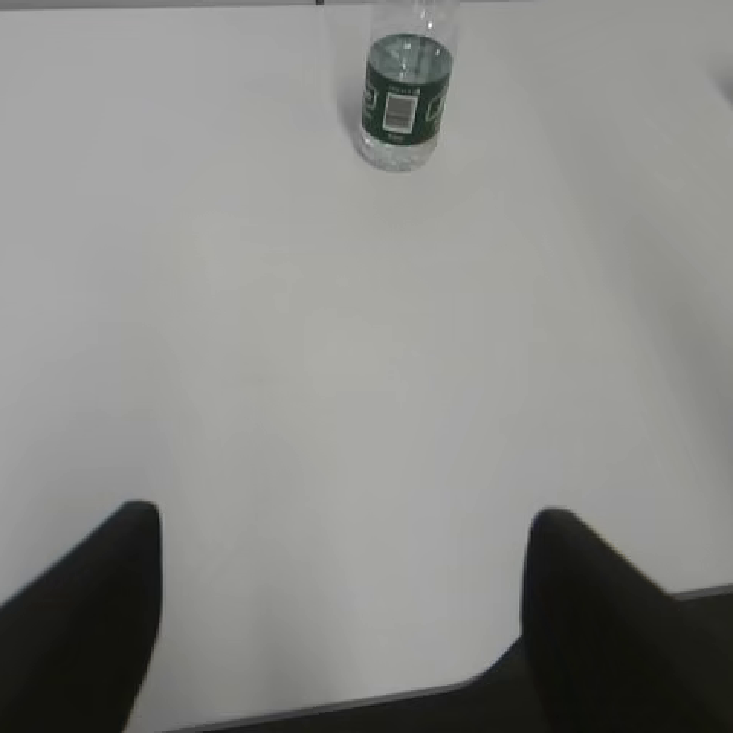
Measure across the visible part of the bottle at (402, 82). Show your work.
Actual span ≈ 5.5 cm
Edges: (366, 78), (447, 88)
Span in pixels = √((447 - 366)² + (88 - 78)²) = 82 px
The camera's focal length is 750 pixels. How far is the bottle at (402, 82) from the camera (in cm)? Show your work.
Distance = focal length × actual span / span in pixels = 750 × 5.5 / 82 = 50.3 cm
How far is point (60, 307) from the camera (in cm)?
47.6
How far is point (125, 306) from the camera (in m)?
0.479
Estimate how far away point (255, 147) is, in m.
0.586
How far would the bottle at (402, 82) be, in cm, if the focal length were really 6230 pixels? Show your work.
Distance = focal length × actual span / span in pixels = 6230 × 5.5 / 82 = 417.9 cm
